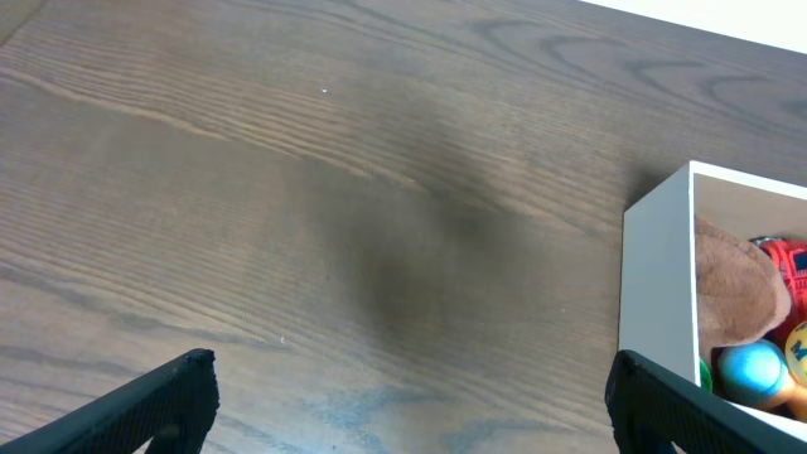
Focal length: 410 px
What is the up/down distance the TCP must travel in the tool frame to align with the ball at column 758, row 382? (Unit: cm) No need to be exact. Digits only. Count up as positive. Answer: -18
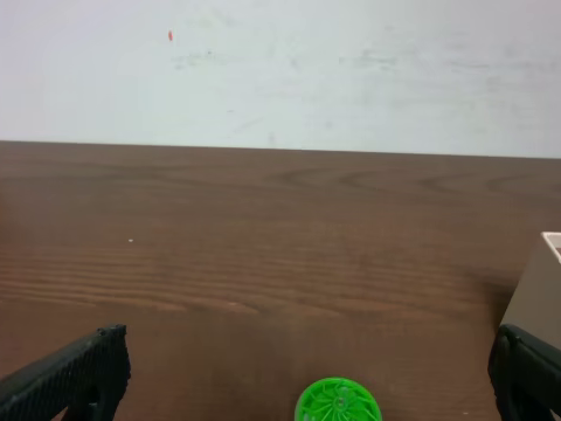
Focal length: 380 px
What is the up/down distance the TCP must travel in the tool frame to align with the green round toy? (Unit: cm) No need to be exact. Digits only. Use signs: + is up. Answer: -13
